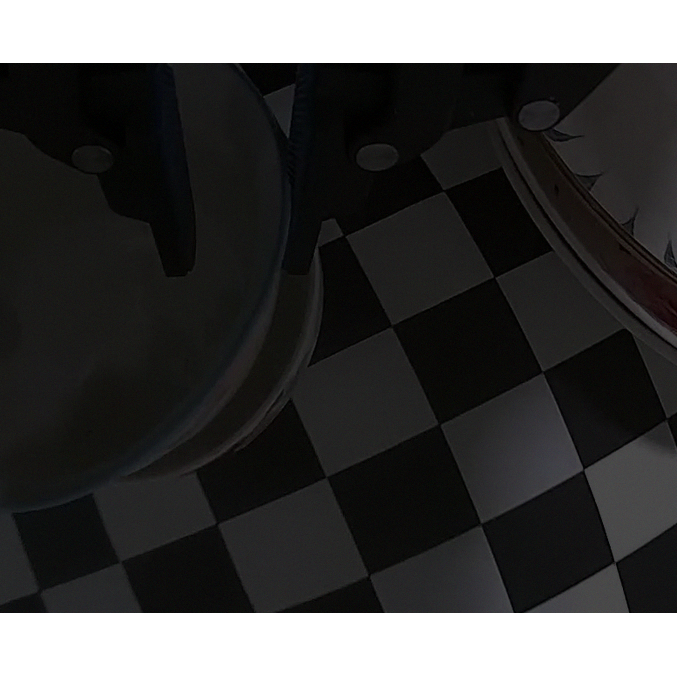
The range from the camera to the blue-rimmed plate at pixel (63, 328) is 13.4 cm.
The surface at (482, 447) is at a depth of 18.2 cm.
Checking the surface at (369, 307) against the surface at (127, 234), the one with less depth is the surface at (127, 234).
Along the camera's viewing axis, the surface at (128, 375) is 13.1 cm out.
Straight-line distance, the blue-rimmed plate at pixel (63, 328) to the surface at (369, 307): 10.6 cm.
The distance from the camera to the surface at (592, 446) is 17.9 cm.
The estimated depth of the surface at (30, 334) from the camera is 12.9 cm.
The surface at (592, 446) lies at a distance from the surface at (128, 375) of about 15.9 cm.
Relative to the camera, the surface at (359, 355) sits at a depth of 19.2 cm.
